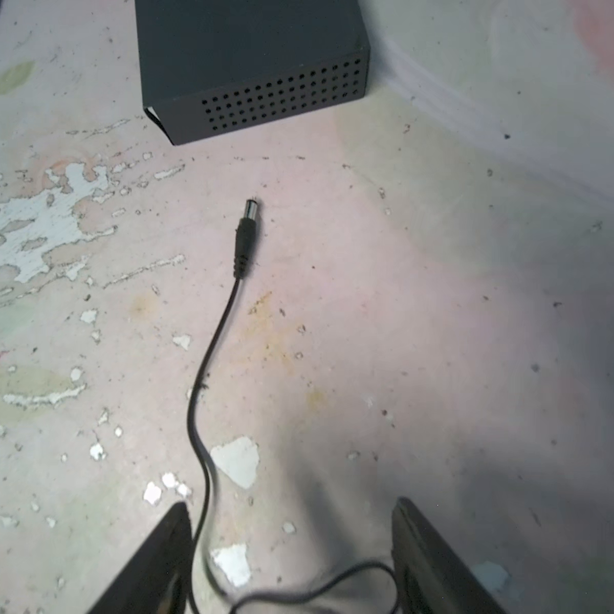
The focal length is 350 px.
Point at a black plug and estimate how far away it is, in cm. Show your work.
Position in the image: (246, 235)
Edge pixels: (244, 277), (248, 199)
Size in the image = √((248 − 244)² + (277 − 199)²) = 78 px
Actual size ≈ 3.5 cm
Depth = focal length × actual size / size in the image = 350 × 3.5 / 78 = 15.7 cm
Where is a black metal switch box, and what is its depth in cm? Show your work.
Position in the image: (239, 62)
Edge pixels: (140, 72), (368, 72)
Size in the image = 368 − 140 = 228 px
Actual size ≈ 10.4 cm
Depth = focal length × actual size / size in the image = 350 × 10.4 / 228 = 16.0 cm
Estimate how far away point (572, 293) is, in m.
0.14
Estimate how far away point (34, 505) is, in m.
0.15
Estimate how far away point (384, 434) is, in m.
0.14
